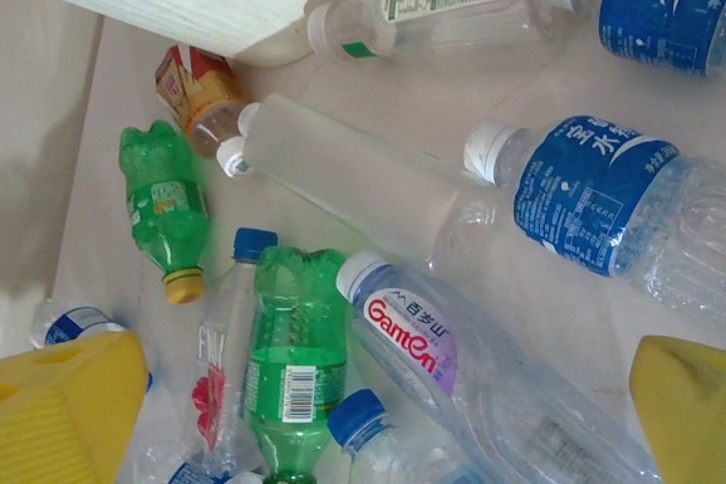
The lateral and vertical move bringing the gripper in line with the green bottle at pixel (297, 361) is 5.2 cm left and 14.9 cm down.
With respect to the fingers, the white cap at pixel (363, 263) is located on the left.
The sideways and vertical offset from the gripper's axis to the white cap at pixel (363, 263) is 1.4 cm left and 9.9 cm down.
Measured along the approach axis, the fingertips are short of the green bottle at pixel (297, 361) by 13.9 cm.
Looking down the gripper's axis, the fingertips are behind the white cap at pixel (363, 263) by 16.7 cm.
